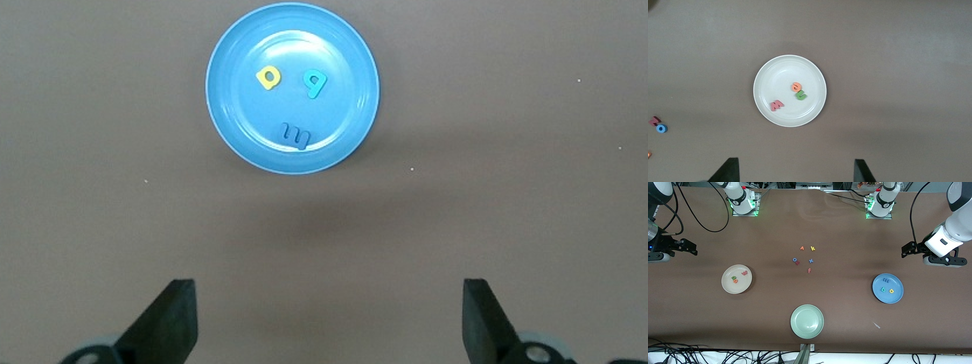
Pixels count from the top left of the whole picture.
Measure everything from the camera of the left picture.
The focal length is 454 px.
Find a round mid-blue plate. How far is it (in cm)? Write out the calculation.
Location: (234, 119)
Edges: (205, 88), (380, 88)
Size in the image = 380 - 205 = 175 px
Physical size ≈ 19.9 cm
Distance from the camera = focal length × physical size / size in the image = 454 × 19.9 / 175 = 51.6 cm
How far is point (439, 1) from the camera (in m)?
0.533
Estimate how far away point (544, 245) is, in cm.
57.9
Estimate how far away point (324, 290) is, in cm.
57.7
